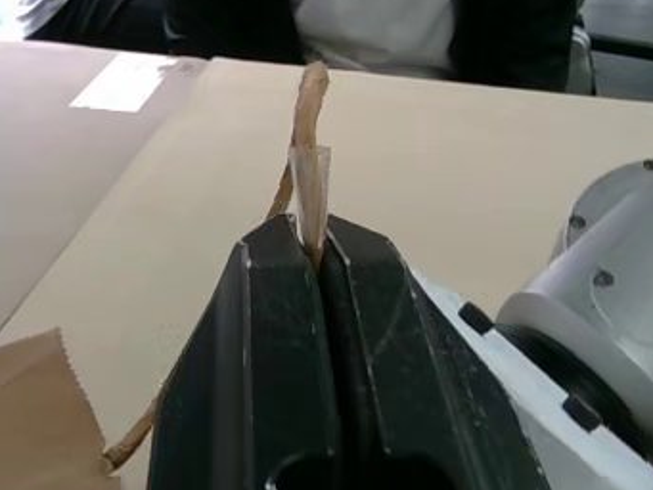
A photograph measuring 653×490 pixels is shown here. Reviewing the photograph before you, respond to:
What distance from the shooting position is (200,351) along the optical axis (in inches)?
2.76

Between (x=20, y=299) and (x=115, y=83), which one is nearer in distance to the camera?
(x=20, y=299)

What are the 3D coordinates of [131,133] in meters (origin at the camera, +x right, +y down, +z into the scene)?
(-0.149, -0.086, 0.565)

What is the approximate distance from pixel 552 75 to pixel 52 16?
34.37 inches

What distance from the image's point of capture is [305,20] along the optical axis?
90.8 centimetres

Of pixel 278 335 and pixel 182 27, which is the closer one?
pixel 278 335

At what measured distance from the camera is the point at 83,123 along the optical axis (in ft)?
1.881

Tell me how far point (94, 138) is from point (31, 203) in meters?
0.098

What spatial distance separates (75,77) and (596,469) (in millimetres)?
604

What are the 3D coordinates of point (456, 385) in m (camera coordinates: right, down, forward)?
(0.011, 0.012, 0.067)

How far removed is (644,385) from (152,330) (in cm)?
26.0

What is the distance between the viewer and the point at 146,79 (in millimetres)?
652

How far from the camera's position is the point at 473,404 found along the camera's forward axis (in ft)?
0.218

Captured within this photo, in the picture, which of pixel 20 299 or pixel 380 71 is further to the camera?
pixel 380 71

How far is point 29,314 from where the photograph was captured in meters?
0.388

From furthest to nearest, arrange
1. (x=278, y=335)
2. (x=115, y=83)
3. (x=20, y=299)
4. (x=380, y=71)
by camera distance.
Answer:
(x=380, y=71) → (x=115, y=83) → (x=20, y=299) → (x=278, y=335)

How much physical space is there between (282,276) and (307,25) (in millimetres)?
880

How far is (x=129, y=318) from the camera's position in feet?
1.285

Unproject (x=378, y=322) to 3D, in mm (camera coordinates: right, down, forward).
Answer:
(5, 7, 70)

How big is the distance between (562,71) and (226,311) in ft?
3.191

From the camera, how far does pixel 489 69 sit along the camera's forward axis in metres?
0.950

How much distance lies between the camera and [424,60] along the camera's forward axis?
3.073 ft

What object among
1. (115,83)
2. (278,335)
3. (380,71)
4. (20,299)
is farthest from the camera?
(380,71)
